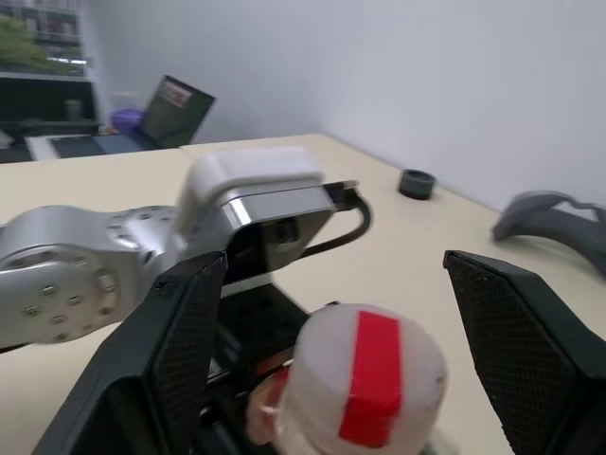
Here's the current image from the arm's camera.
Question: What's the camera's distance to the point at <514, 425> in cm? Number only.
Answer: 7.2

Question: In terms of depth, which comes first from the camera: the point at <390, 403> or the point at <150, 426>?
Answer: point at <150, 426>

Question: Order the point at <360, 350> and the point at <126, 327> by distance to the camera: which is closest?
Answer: point at <126, 327>

